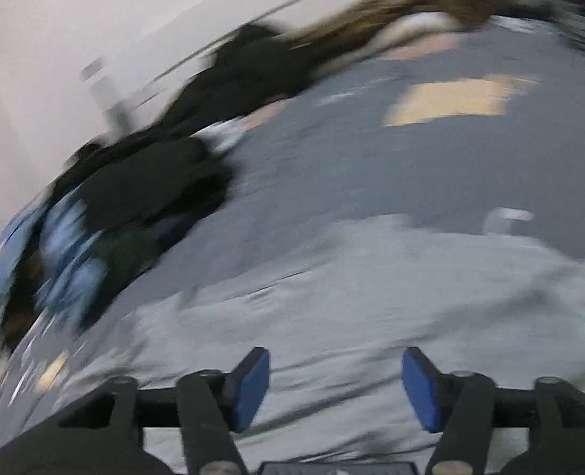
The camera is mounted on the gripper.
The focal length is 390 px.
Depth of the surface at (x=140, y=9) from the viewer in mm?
1455
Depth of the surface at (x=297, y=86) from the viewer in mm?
1118
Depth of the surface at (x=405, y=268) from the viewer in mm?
279
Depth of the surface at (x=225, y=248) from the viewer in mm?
489
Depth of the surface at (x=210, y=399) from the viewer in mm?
79
